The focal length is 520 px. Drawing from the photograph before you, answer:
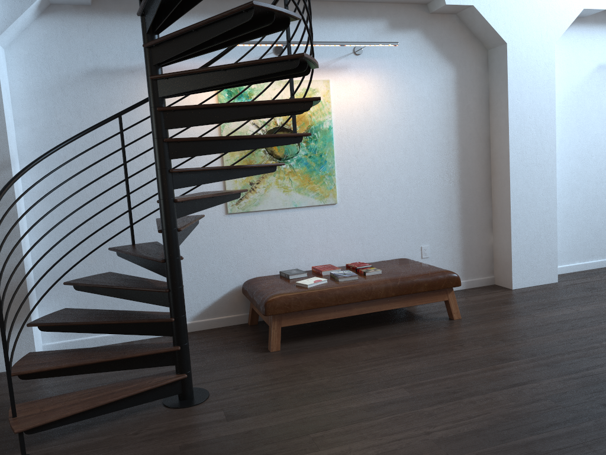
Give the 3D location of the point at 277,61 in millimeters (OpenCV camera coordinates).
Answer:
(-141, -904, 2868)

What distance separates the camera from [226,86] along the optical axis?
10.4 ft

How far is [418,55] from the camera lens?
17.5 feet

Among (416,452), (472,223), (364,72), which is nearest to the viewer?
(416,452)

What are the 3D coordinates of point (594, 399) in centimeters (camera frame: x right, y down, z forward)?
(168, 99, 303)

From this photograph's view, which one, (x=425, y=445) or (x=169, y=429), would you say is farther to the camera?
(x=169, y=429)

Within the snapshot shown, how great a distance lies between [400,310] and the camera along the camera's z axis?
5109 mm

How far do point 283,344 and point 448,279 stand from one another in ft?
5.09

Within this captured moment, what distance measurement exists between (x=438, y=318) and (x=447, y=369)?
1190 millimetres

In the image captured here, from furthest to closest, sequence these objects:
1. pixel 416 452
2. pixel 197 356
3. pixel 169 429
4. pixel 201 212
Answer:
pixel 201 212, pixel 197 356, pixel 169 429, pixel 416 452

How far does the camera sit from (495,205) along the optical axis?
5.72 m

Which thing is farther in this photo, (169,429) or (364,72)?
(364,72)

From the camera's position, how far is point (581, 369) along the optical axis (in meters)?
3.46

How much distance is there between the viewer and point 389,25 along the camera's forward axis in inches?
205

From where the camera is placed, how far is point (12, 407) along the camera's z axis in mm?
2889

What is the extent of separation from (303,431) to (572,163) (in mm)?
4812

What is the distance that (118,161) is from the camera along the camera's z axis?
4.55 meters

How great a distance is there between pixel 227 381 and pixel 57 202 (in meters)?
2.16

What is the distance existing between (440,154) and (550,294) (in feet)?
5.92

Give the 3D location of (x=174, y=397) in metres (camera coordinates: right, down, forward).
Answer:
(-0.84, 1.11, 3.43)

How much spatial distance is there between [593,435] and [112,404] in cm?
263

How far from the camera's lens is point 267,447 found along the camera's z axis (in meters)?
2.76

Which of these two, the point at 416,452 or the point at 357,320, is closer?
the point at 416,452
